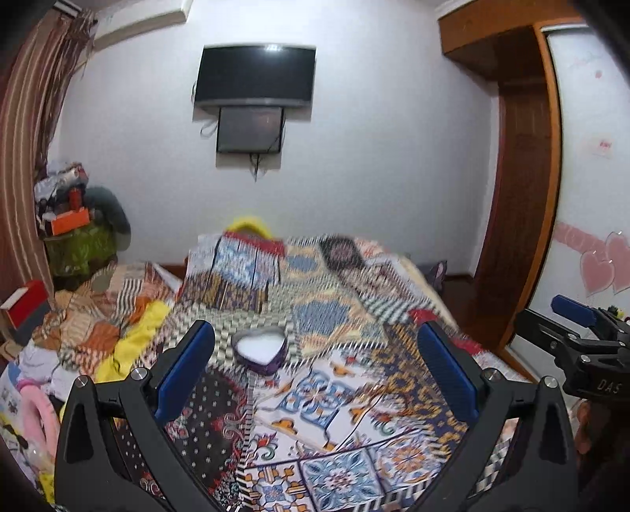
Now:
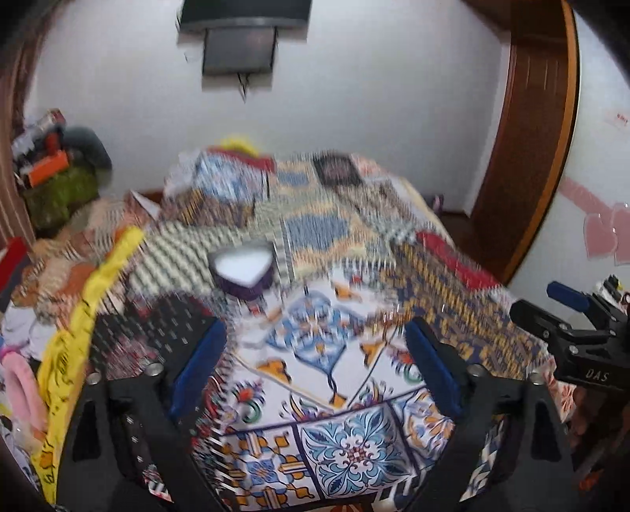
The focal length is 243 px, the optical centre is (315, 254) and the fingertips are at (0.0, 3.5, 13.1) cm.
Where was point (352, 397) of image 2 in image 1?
[340, 444]
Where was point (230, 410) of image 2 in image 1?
[252, 452]
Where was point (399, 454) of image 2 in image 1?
[371, 481]
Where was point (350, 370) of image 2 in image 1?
[340, 426]
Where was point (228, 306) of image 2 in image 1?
[248, 379]
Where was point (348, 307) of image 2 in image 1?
[343, 381]
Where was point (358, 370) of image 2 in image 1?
[346, 426]
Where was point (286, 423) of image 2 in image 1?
[292, 460]
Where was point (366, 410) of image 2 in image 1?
[349, 452]
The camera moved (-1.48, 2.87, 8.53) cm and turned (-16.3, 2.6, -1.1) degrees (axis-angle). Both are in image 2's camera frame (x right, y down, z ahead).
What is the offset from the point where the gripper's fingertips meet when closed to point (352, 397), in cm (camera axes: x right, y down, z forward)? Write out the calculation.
Same point in image 1: (340, 444)
Lens distortion: too large to triangulate
Estimated depth ≈ 15.6 cm
Right of the camera ≈ 2.8 cm
Down from the camera ≈ 10.7 cm
From the fingertips = (right, down, depth) − fingertips = (2.8, 10.7, 15.6) − (0.0, 3.5, 13.1) = (2.8, 7.2, 2.5) cm
Between the fingers? no
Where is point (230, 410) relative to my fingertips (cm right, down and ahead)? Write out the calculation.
Same point in image 1: (252, 452)
Lens distortion: too large to triangulate
Estimated depth ≈ 15.2 cm
Right of the camera ≈ -6.7 cm
Down from the camera ≈ 12.2 cm
From the fingertips = (right, down, depth) − fingertips = (-6.7, 12.2, 15.2) − (0.0, 3.5, 13.1) = (-6.7, 8.7, 2.1) cm
Between the fingers? no
